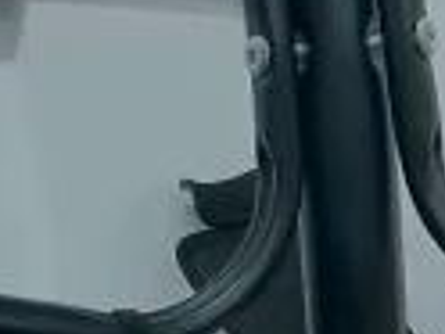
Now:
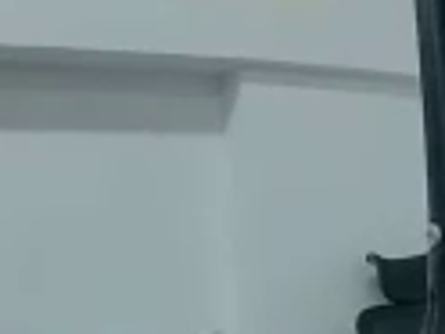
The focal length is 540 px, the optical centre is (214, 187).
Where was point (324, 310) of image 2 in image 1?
[146, 241]
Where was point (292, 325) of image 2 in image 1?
[109, 263]
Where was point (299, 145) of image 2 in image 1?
[98, 68]
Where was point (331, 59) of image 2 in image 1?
out of view
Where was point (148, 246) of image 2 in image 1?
out of view
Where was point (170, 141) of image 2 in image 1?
out of view
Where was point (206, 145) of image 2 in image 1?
out of view
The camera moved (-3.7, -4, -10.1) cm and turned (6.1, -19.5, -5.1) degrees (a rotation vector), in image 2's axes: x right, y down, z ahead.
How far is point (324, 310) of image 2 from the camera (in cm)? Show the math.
Match in image 1: (146, 241)
Lens distortion: small
With the camera's turn undone = (146, 241) rotated by (-6.1, 19.5, 5.1) degrees = (325, 303)
Disparity in y = 303 − 310 = -7 px, too small to triangulate
Estimated depth ≈ 134.8 cm
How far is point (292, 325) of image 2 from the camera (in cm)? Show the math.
Match in image 1: (109, 263)
Lens distortion: small
With the camera's turn undone = (109, 263) rotated by (-6.1, 19.5, 5.1) degrees = (285, 321)
Disparity in x = 285 − 292 = -7 px, too small to triangulate
Estimated depth ≈ 132.6 cm
